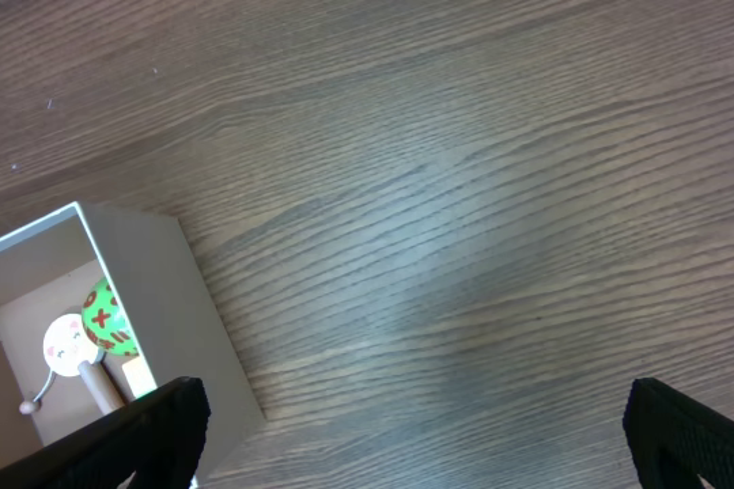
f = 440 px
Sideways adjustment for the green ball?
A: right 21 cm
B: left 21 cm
B
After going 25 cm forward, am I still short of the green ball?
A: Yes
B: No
B
